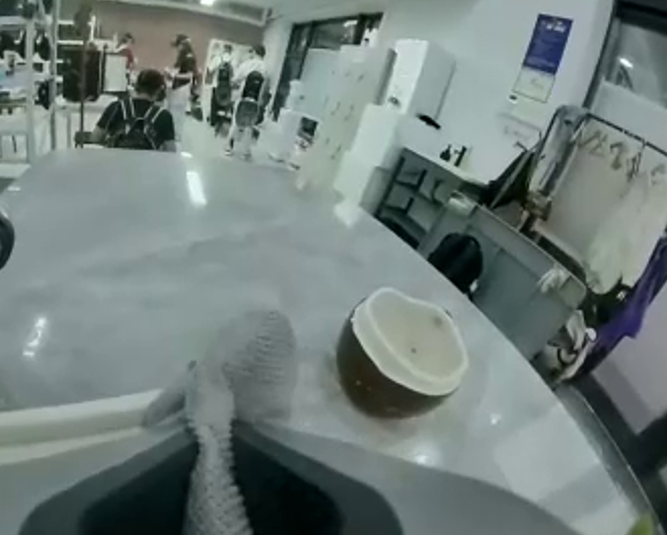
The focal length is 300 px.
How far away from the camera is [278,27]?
4281 mm

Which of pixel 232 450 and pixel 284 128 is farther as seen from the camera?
pixel 284 128

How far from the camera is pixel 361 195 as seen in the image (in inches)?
112.28

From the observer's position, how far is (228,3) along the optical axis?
3.839 meters

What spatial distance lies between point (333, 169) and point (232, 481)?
3.350m

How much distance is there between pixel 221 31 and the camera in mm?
3992

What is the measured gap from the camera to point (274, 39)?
435.7 cm

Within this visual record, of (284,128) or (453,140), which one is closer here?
(453,140)

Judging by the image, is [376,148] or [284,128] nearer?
[376,148]

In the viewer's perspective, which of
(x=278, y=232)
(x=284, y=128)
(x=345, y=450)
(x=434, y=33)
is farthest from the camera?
(x=284, y=128)

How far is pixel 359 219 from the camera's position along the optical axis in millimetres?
616

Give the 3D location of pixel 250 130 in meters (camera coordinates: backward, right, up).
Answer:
(-3.774, -1.010, 1.840)

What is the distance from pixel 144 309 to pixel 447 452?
28.5 centimetres

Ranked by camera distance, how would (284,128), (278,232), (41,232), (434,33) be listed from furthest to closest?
(284,128) → (434,33) → (278,232) → (41,232)

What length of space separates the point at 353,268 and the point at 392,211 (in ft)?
8.647

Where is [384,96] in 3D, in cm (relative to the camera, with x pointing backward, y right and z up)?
(-285.6, 56.4, 162.2)

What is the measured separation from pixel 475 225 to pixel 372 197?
1055mm

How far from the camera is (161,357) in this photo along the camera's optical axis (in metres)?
0.195

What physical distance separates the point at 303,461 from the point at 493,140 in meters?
2.807

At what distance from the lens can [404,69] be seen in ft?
8.515

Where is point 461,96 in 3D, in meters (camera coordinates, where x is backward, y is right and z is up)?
(-2.548, 1.176, 1.434)

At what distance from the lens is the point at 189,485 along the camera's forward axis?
0.074m

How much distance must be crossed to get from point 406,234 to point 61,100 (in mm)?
3178
